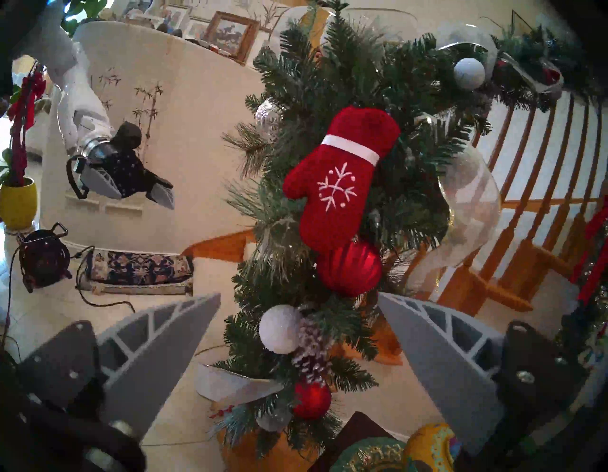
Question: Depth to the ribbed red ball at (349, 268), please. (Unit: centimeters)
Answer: 24.7 cm

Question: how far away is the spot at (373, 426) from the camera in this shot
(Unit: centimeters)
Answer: 38.3 cm

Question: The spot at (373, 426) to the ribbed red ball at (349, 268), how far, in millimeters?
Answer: 364 mm

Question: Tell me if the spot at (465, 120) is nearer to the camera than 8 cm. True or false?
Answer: false

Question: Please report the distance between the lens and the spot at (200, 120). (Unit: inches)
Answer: 53.0 in

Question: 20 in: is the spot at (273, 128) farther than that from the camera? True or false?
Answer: false

